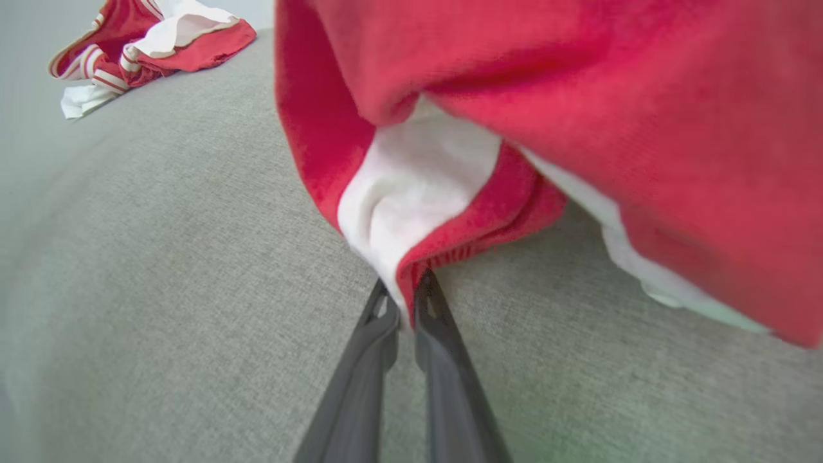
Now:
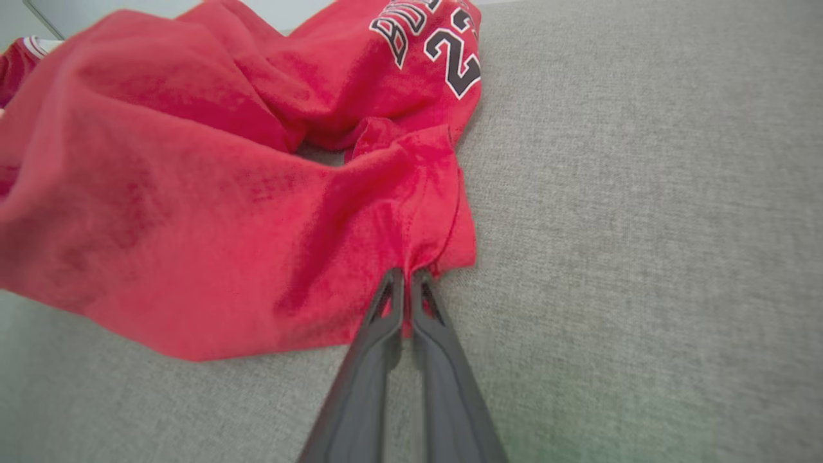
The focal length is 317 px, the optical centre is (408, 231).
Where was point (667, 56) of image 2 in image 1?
out of view
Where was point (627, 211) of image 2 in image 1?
out of view
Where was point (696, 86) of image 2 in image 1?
out of view
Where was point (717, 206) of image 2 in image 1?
out of view
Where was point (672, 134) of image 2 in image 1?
out of view
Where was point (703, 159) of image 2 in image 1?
out of view
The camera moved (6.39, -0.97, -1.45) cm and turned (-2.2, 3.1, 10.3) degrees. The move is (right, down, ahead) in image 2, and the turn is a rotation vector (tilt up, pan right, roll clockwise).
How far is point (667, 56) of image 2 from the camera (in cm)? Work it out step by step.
Same point in image 1: out of view, so can't triangulate
Depth by eye ≈ 15.7 cm
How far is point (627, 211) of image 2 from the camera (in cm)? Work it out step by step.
Same point in image 1: out of view, so can't triangulate
Depth by eye ≈ 11.0 cm
